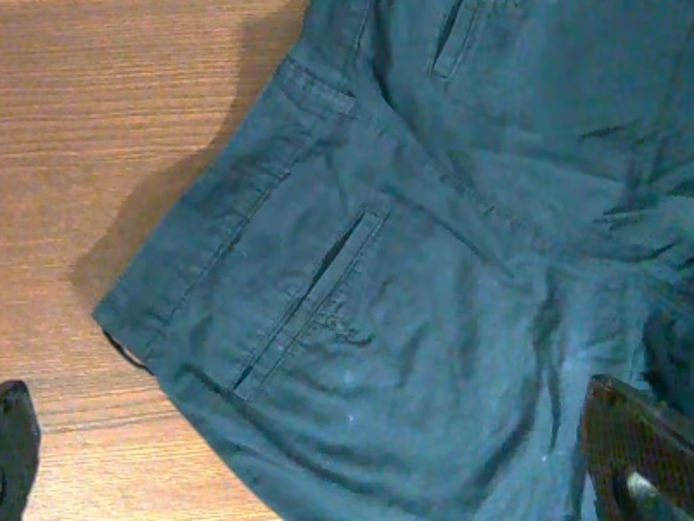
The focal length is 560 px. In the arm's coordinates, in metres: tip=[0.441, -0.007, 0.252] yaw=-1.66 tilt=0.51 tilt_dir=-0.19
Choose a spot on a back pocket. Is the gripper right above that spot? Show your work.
Back pocket: pixel (343, 250)
Spot straight below the gripper: (290, 287)
Gap right in the image ≈ 0.034 m
Gap up in the image ≈ 0.022 m
Image right, in the arm's axes = (cos(yaw), sin(yaw)) = (cos(-1.66), sin(-1.66)) = (-0.089, -0.996)
Image up, in the arm's axes = (-sin(yaw), cos(yaw)) = (0.996, -0.089)
Move = gap right * image right + gap up * image up = 0.034 * (-0.089, -0.996) + 0.022 * (0.996, -0.089) = (0.019, -0.036) m
Goal = tip + move = (0.441, -0.007) + (0.019, -0.036) = (0.460, -0.043) m
Length of the move = sqrt(0.019^2 + (-0.036)^2) = 0.041 m
Lined up (within 0.02 m)? 0.041 >= 0.02, so no
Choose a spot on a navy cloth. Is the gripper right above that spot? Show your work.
Navy cloth: pixel (525, 199)
Spot straight below the gripper: (290, 287)
Gap right in the image ≈ 0.155 m
Gap up in the image ≈ 0.056 m
Image right, in the arm's axes = (cos(yaw), sin(yaw)) = (cos(-1.66), sin(-1.66)) = (-0.089, -0.996)
Image up, in the arm's axes = (-sin(yaw), cos(yaw)) = (0.996, -0.089)
Move = gap right * image right + gap up * image up = 0.155 * (-0.089, -0.996) + 0.056 * (0.996, -0.089) = (0.042, -0.159) m
Goal = tip + move = (0.441, -0.007) + (0.042, -0.159) = (0.483, -0.166) m
Length of the move = sqrt(0.042^2 + (-0.159)^2) = 0.164 m
Lined up (within 0.02 m)? 0.164 >= 0.02, so no
